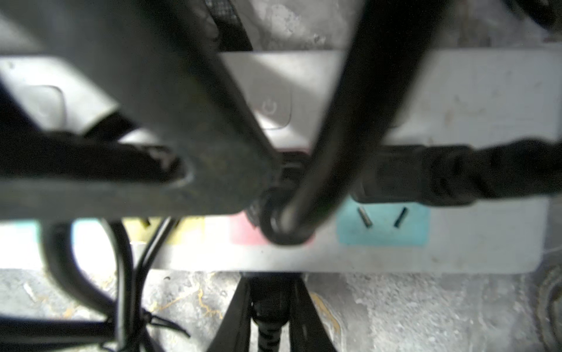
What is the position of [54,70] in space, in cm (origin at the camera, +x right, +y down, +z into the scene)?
(-7.2, -3.1, 6.5)

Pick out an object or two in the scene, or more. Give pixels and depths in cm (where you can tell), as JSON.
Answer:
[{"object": "pink socket", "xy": [243, 233]}, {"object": "black plug", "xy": [269, 304], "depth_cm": 7.7}]

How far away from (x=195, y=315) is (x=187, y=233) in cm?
5.9

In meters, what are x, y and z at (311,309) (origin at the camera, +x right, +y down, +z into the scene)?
(0.015, 0.047, 0.072)

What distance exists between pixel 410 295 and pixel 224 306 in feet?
0.332

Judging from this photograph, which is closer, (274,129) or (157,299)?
(274,129)

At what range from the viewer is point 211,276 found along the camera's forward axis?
107mm

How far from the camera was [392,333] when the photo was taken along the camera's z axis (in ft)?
0.355

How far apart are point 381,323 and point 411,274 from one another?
0.031 m

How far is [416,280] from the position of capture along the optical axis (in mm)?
105

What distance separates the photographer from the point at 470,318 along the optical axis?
0.106m

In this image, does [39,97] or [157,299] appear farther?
[157,299]

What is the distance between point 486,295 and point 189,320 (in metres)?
0.162

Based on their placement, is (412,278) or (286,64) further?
(412,278)

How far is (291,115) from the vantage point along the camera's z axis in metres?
0.074

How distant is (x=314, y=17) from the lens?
0.295 ft

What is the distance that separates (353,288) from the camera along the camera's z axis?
0.348 ft

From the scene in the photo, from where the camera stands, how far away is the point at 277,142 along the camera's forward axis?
0.075 m
